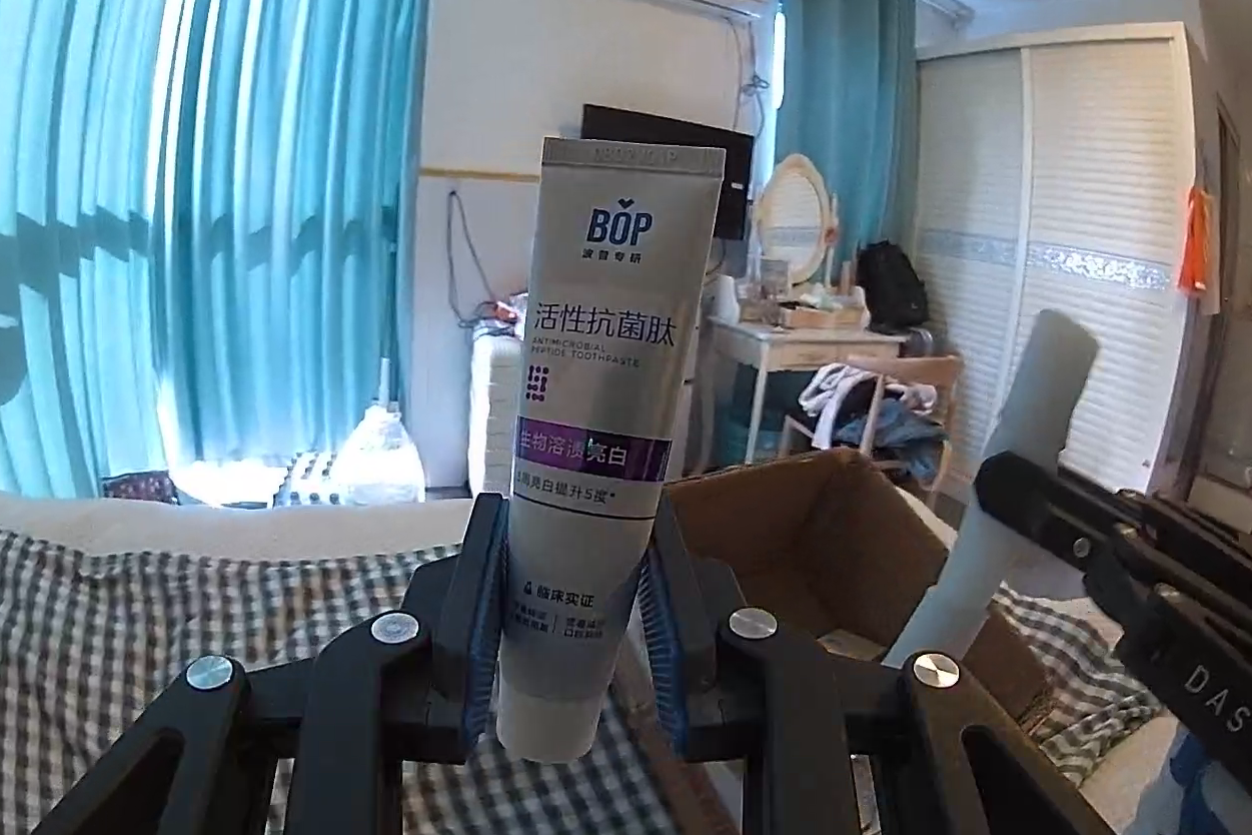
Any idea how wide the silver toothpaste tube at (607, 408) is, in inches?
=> 1.0 in
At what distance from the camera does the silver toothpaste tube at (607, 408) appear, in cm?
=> 10.2 cm
